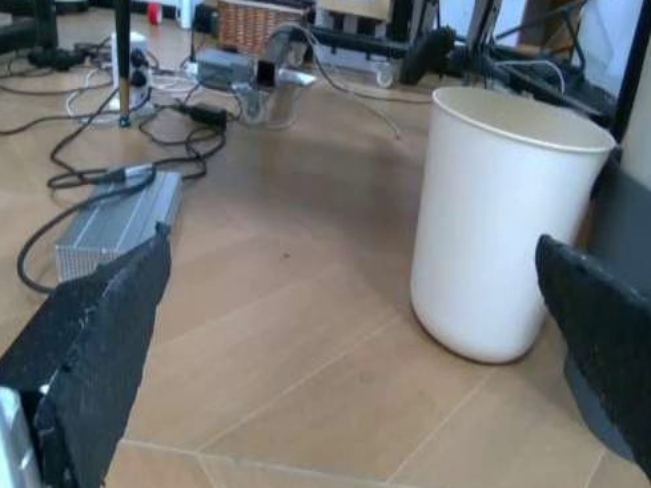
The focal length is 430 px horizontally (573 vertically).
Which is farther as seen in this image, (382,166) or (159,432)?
(382,166)

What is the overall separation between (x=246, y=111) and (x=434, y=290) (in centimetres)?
82.5

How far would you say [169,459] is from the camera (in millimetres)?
434

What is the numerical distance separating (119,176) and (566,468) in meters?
0.756

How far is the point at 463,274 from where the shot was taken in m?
0.560

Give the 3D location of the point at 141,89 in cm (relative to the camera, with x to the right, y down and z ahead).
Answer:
(-50.3, -31.8, 115.3)

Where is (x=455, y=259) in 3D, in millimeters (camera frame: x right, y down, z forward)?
(168, 15, 562)

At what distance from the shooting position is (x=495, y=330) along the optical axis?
57.1cm

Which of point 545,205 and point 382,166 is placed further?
point 382,166

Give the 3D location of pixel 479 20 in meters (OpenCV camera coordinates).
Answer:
(0.455, -0.495, 1.275)

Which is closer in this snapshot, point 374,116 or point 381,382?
point 381,382

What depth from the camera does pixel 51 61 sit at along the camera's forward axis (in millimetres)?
1414

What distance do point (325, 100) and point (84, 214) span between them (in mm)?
1080

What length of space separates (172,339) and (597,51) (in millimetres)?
2338

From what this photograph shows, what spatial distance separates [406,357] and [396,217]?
1.220 feet

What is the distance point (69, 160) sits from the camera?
35.98 inches

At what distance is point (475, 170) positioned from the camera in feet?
1.699

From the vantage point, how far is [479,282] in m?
0.553

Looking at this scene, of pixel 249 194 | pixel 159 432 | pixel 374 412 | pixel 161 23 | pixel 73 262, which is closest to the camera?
pixel 159 432

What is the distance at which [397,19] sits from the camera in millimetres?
1894

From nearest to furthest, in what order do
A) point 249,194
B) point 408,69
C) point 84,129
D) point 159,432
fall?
point 159,432 → point 249,194 → point 84,129 → point 408,69

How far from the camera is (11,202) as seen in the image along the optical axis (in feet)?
2.444

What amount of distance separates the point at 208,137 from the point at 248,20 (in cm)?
101.4
